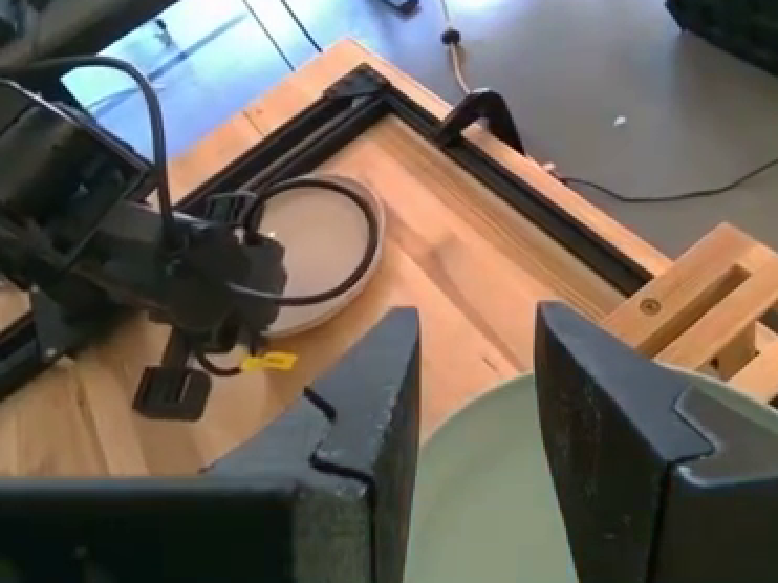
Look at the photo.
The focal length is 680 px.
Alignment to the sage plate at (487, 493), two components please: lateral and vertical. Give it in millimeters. right by 21 mm and down by 148 mm
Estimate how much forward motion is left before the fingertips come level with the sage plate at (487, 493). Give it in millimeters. 125 mm
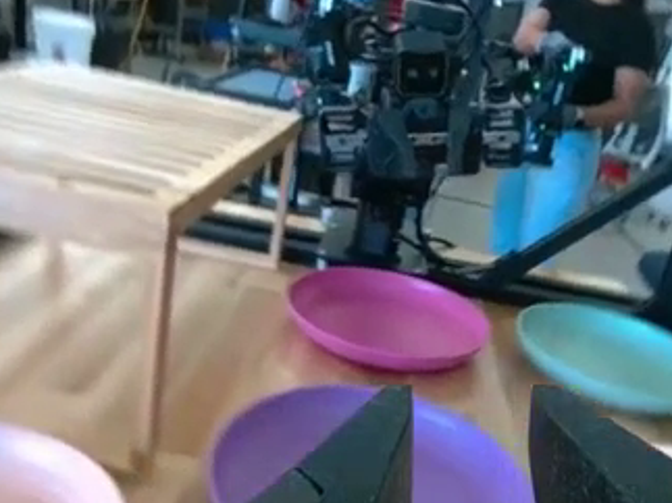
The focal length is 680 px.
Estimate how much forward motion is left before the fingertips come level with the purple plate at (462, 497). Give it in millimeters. 275 mm
